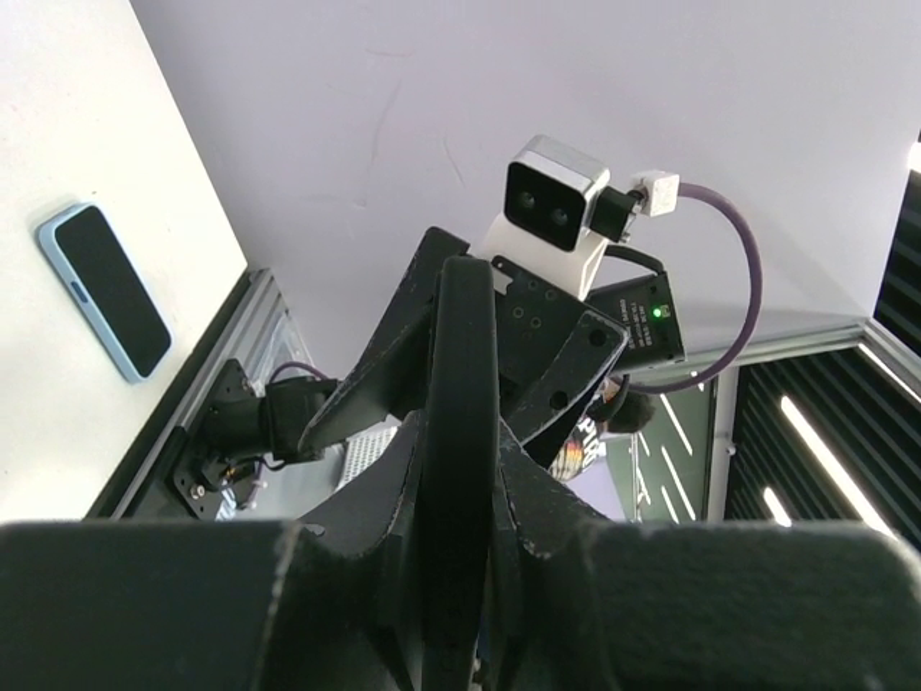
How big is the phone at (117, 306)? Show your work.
Actual size ≈ 14.8 cm
Endpoints: (62, 213), (154, 368)
Size in pixels = √((154 - 62)² + (368 - 213)²) = 180 px
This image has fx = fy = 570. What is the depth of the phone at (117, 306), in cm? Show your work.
Distance = focal length × actual size / size in pixels = 570 × 14.8 / 180 = 46.9 cm
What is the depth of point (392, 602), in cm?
6.1
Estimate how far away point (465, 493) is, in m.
0.091
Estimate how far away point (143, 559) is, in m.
0.033
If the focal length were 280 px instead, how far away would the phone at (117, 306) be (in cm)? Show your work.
Distance = focal length × actual size / size in pixels = 280 × 14.8 / 180 = 23.0 cm
